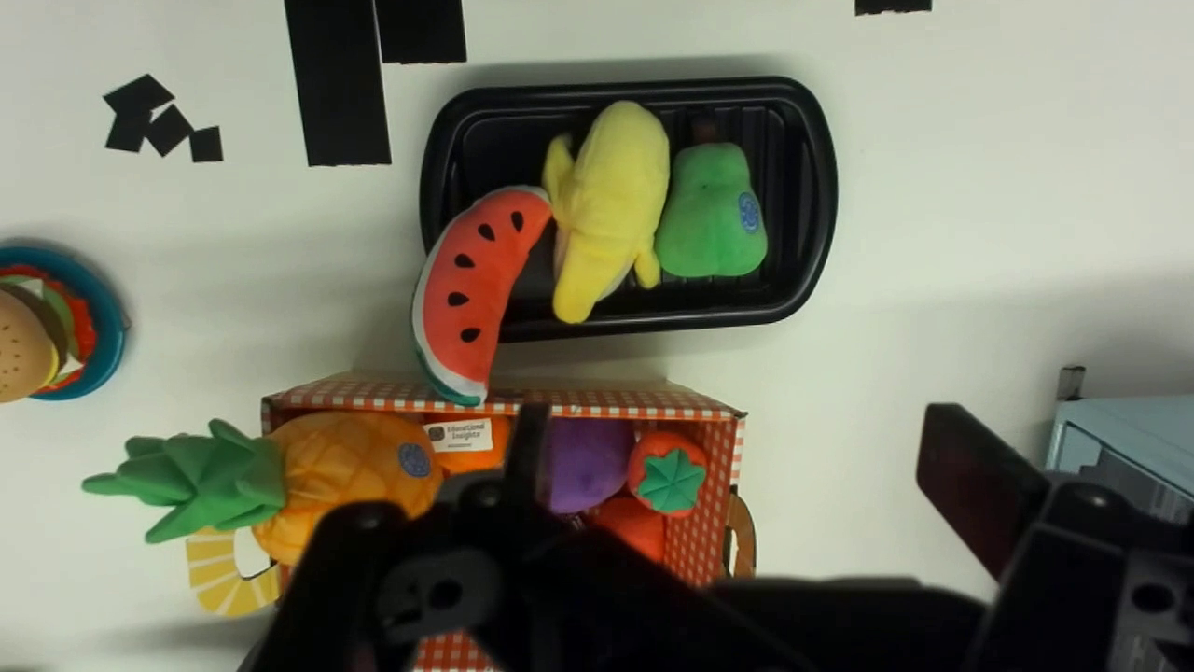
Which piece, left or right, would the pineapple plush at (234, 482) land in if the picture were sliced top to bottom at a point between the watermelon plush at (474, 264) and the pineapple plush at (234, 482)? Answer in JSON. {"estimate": "left"}
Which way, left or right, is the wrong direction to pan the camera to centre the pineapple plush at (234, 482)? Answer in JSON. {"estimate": "right"}
